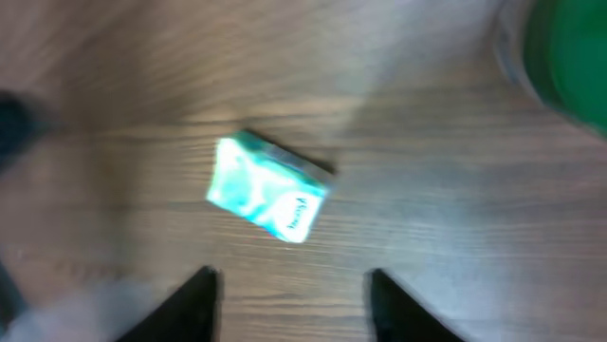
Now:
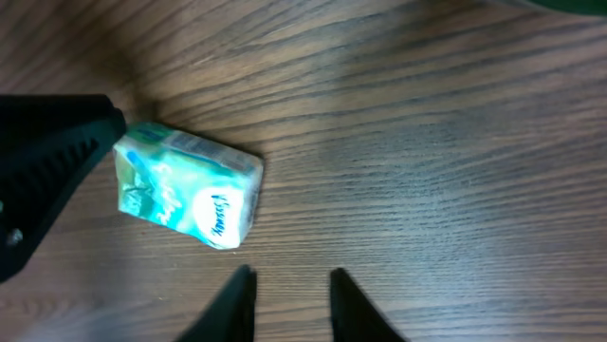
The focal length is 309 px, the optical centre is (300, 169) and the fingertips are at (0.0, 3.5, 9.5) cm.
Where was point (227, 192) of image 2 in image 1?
[308, 197]
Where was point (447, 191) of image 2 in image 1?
[477, 224]
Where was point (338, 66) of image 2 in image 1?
[412, 119]
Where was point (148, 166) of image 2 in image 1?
[248, 168]
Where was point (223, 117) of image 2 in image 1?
[308, 138]
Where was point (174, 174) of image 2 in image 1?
[269, 177]
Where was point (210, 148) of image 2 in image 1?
[298, 161]
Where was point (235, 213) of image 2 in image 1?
[309, 215]
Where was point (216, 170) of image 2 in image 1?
[303, 179]
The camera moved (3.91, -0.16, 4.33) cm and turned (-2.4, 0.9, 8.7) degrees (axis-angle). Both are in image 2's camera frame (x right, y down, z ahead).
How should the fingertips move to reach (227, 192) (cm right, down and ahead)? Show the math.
Same point in image 1: (308, 197)
Lens distortion: small
Without the rotation = (308, 197) rotated by (2.4, -0.9, -8.7) degrees = (306, 183)
Parallax in x = 306 - 227 = 79 px
Pixels from centre = 306 - 300 = 6 px
Depth = (focal length * move right - pixels from centre * move ahead) / parallax = (309 * 3.91 - 6 * 4.33) / 79 = (1208.19 - 25.98) / 79 = 1182.21 / 79 = 15.0 cm
Right of the camera = (x - centre x) * depth / focal length = (227 - 300) * 15.0 / 309 = -3.5 cm
Down from the camera = (y - centre y) * depth / focal length = (192 - 169) * 15.0 / 309 = 1.1 cm
From the fingertips = (right, down, depth) - fingertips = (-3.5, 1.1, 15.0) - (0.0, 3.5, 9.5) = (-3.5, -2.4, 5.5) cm
Between the fingers? no
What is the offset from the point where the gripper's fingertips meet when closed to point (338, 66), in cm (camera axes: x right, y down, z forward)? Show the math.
Same point in image 1: (412, 119)
Lens distortion: small
Without the rotation = (412, 119) rotated by (2.4, -0.9, -8.7) degrees = (398, 90)
Parallax in x = 398 - 338 = 60 px
Pixels from centre = 398 - 300 = 98 px
Depth = (focal length * move right - pixels from centre * move ahead) / parallax = (309 * 3.91 - 98 * 4.33) / 60 = (1208.19 - 424.34) / 60 = 783.85 / 60 = 13.1 cm
Right of the camera = (x - centre x) * depth / focal length = (338 - 300) * 13.1 / 309 = 1.6 cm
Down from the camera = (y - centre y) * depth / focal length = (66 - 169) * 13.1 / 309 = -4.4 cm
From the fingertips = (right, down, depth) - fingertips = (1.6, -4.4, 13.1) - (0.0, 3.5, 9.5) = (1.6, -7.9, 3.6) cm
Between the fingers? no
